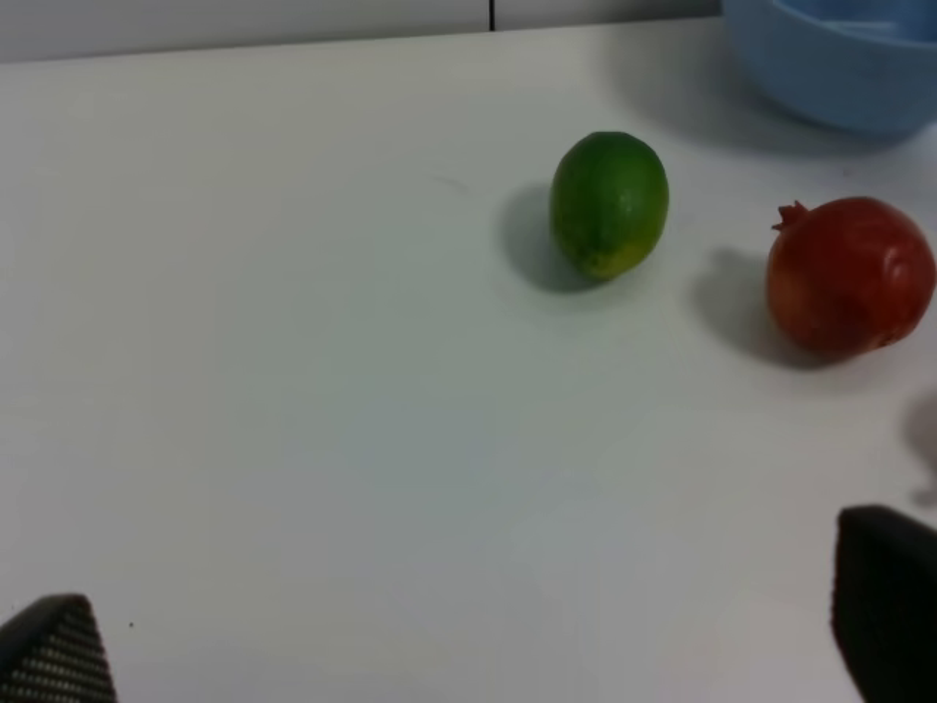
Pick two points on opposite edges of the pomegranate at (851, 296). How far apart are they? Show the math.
Physical size: about 7.3 cm
Endpoints: (851, 198), (851, 356)
Apparent size = 356 - 198 = 158 px
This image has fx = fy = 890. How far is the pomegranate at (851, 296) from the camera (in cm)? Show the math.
Depth = focal length * physical size / apparent size = 890 * 7.3 / 158 = 41.1 cm
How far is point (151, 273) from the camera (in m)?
0.495
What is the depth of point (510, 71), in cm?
61.8
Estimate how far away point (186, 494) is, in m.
0.402
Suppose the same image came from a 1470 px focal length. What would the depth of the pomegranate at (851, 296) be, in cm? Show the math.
Depth = focal length * physical size / apparent size = 1470 * 7.3 / 158 = 67.9 cm
